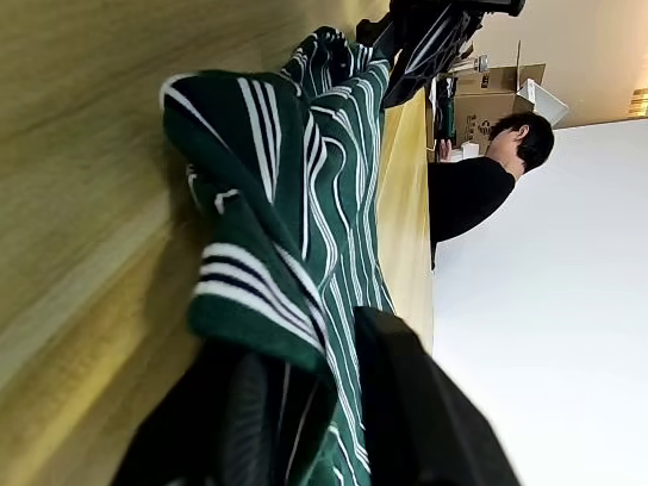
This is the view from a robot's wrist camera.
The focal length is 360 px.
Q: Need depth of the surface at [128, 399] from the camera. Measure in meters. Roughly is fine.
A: 0.09m
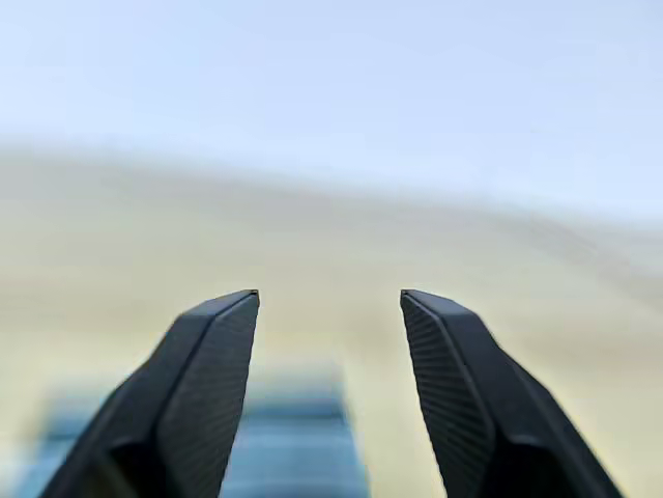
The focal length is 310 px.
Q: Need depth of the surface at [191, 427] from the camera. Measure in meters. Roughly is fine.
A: 0.06m
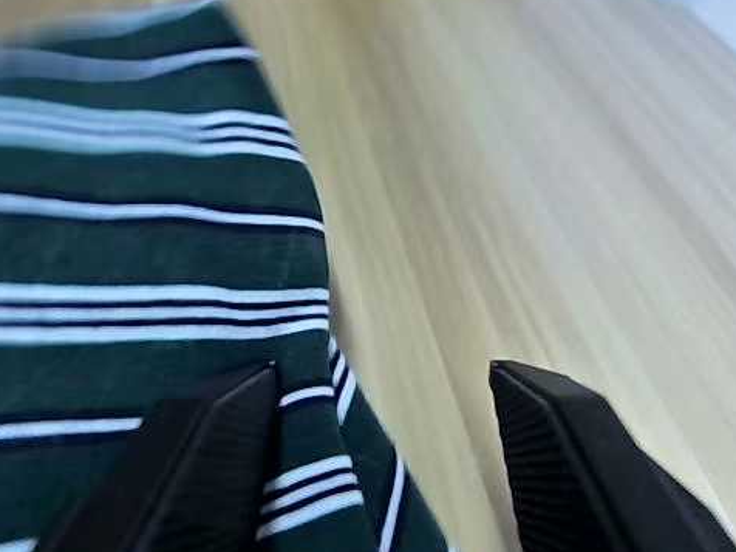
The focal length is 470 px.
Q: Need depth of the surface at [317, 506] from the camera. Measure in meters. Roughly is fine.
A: 0.09m
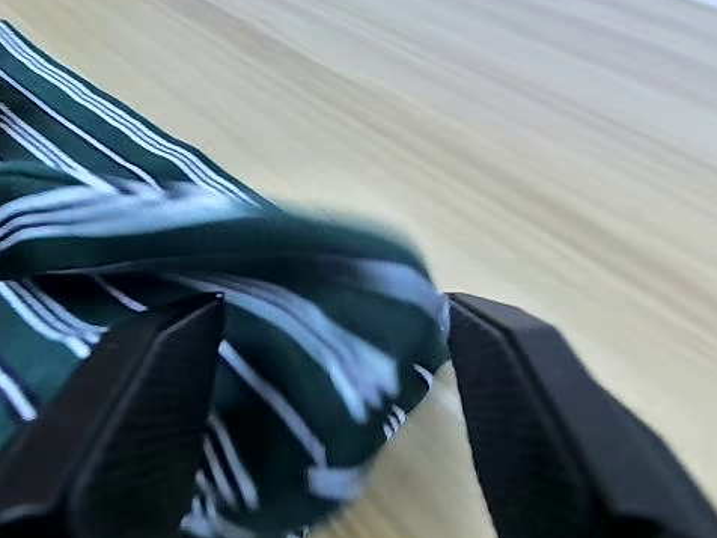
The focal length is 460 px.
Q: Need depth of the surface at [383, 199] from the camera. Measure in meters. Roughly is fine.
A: 0.19m
